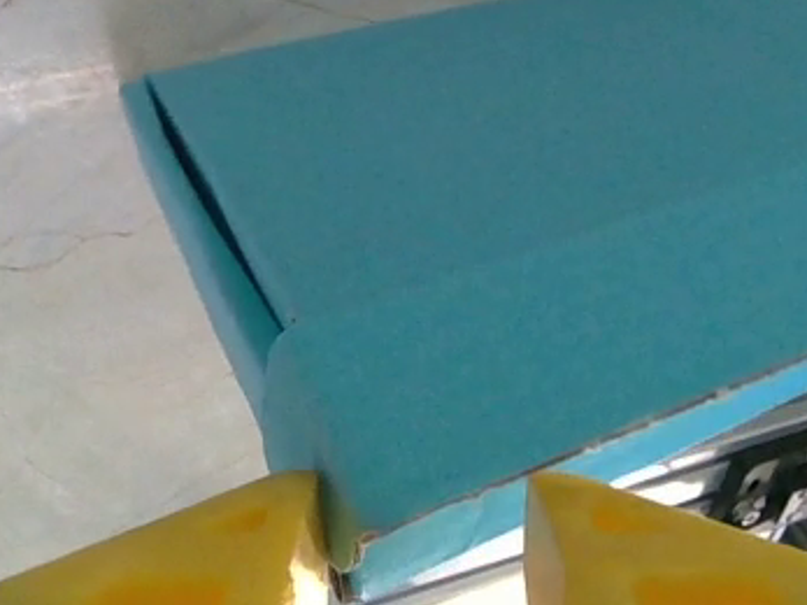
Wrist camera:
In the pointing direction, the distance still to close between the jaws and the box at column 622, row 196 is 4.8 cm.
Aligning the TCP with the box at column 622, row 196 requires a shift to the right.
